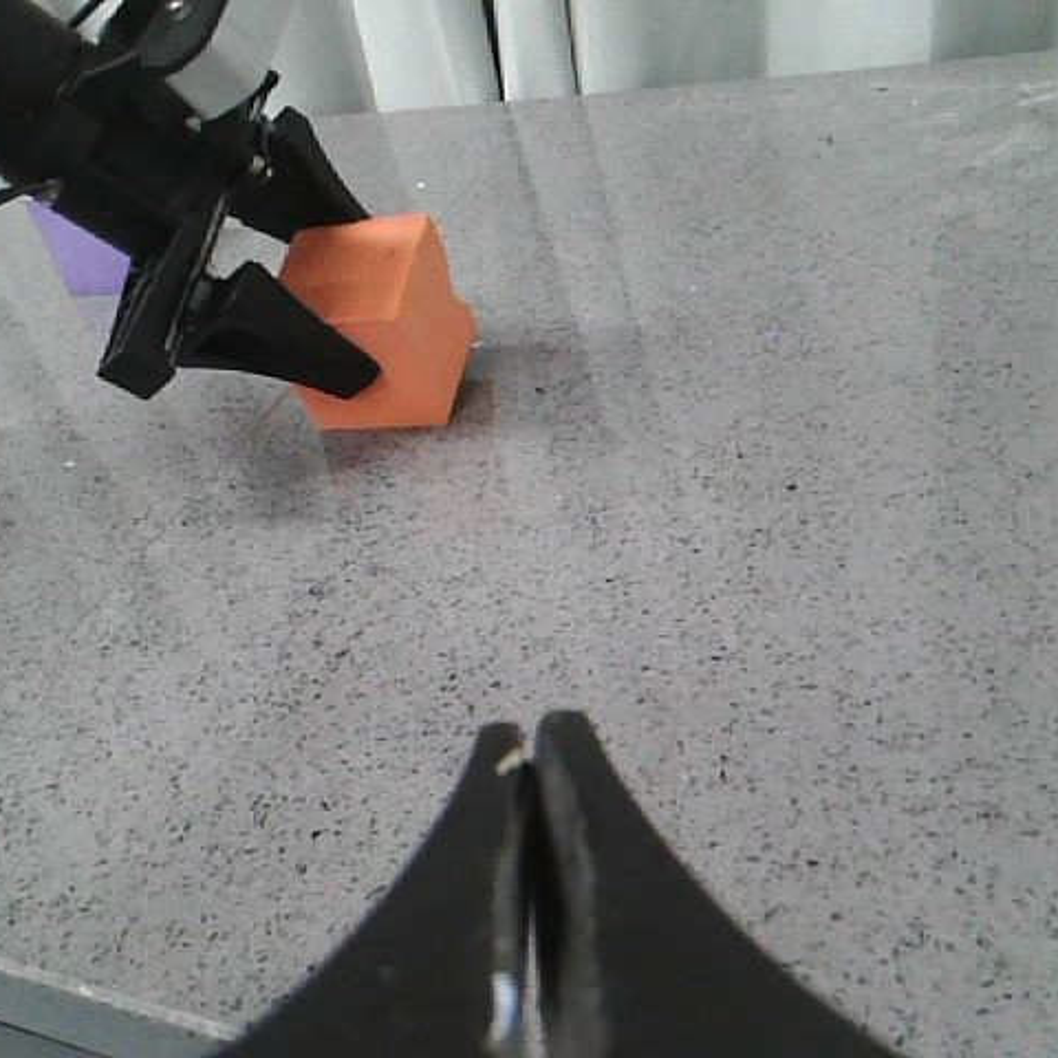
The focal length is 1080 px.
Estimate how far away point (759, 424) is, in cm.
39.2
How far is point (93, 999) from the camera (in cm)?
26.6
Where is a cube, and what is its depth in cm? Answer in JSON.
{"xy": [400, 311], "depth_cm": 40.7}
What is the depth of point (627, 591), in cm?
33.8
